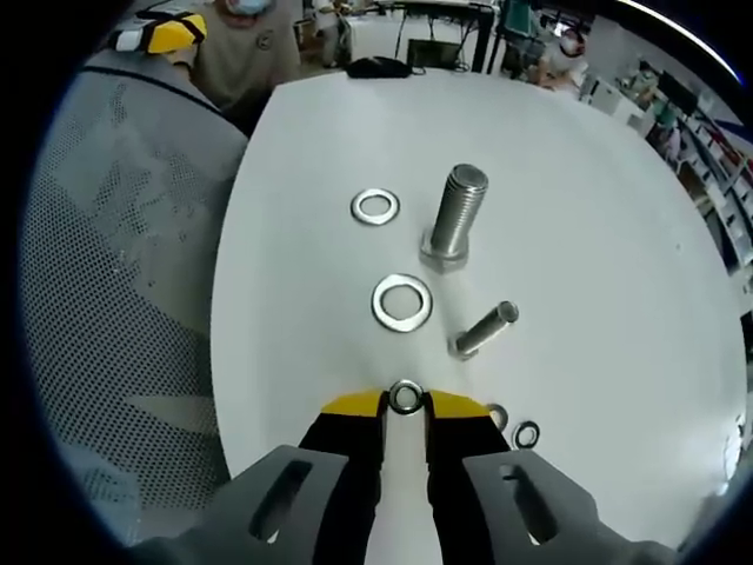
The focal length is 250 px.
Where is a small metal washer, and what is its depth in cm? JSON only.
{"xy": [391, 281], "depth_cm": 15.1}
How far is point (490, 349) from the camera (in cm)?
13.7
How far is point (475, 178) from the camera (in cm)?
10.2
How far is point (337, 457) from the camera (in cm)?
5.7
